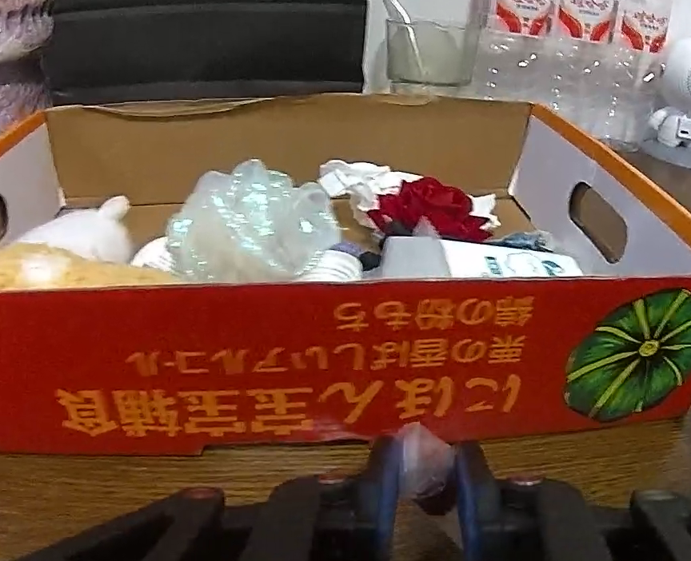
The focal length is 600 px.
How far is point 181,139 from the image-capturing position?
14.44 inches

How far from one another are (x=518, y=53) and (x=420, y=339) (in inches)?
16.52

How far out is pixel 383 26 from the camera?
0.546m

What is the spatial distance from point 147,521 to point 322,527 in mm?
28

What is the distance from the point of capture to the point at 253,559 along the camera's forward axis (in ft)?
0.240

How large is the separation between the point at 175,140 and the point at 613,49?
40.5 centimetres

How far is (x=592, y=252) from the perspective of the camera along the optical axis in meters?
0.296

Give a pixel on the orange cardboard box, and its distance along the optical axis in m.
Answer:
[241, 360], 0.175 m

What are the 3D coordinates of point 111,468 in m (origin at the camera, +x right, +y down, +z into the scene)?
(-0.084, 0.064, 0.192)

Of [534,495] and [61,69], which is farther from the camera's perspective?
[61,69]

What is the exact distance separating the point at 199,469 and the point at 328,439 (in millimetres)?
46

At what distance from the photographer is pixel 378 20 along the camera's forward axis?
0.542m

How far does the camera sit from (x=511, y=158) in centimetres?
39.2

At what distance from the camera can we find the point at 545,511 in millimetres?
86

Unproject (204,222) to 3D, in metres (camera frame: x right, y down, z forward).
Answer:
(-0.054, -0.022, 0.222)

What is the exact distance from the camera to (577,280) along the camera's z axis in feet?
0.557

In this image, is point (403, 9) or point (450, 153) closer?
point (450, 153)

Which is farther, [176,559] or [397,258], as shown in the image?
[397,258]
